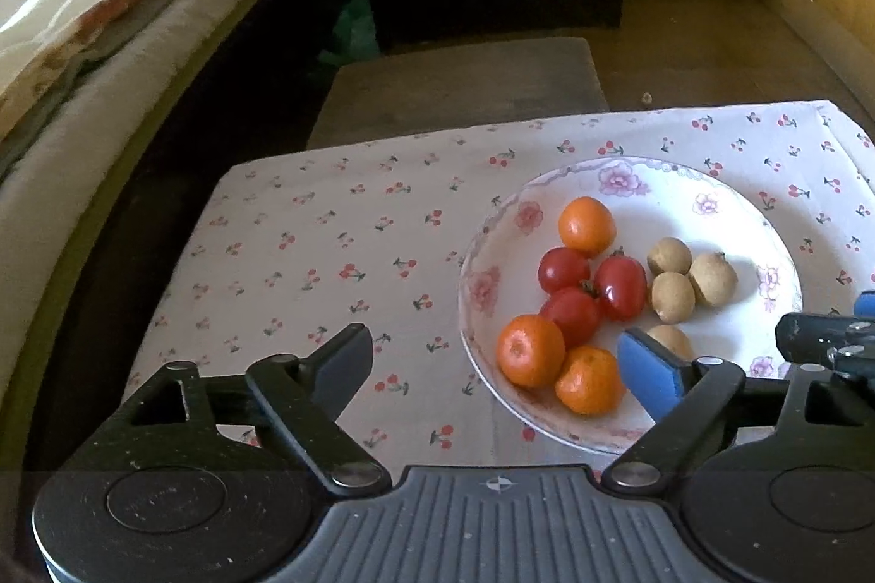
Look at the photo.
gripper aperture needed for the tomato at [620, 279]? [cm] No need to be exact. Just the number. 3
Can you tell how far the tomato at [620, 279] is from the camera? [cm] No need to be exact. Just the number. 24
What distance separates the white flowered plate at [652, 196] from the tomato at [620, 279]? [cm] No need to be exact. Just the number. 8
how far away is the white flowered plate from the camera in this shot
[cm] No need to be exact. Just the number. 29
